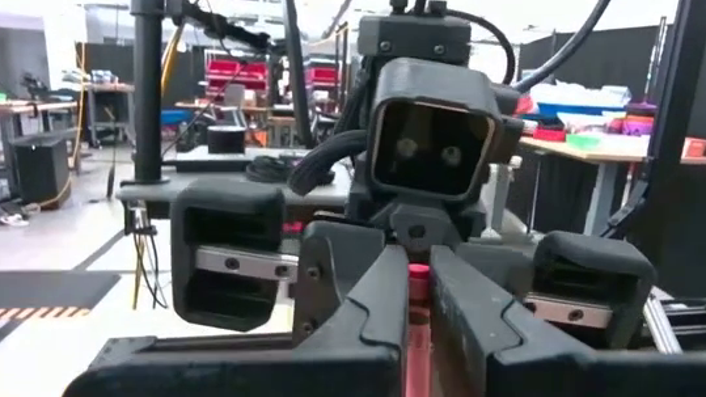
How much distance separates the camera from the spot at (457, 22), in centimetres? 21.0
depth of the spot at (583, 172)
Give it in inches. 103.1
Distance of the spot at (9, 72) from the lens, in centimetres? 416.1
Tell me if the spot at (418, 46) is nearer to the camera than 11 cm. No
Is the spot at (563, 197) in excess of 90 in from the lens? Yes
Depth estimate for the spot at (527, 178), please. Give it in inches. 128.2
